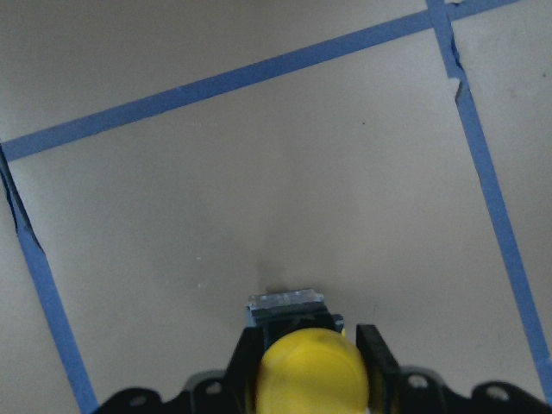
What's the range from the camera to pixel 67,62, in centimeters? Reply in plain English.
From the viewpoint of this photo, pixel 67,62 is 20.6 cm away.
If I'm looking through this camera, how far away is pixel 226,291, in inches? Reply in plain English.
Pixel 226,291 appears at a camera distance of 8.4 in.
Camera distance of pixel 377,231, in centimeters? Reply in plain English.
The range from the camera to pixel 377,231 is 21.8 cm.
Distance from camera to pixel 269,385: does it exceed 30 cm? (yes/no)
no
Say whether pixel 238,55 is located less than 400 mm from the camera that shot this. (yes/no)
yes
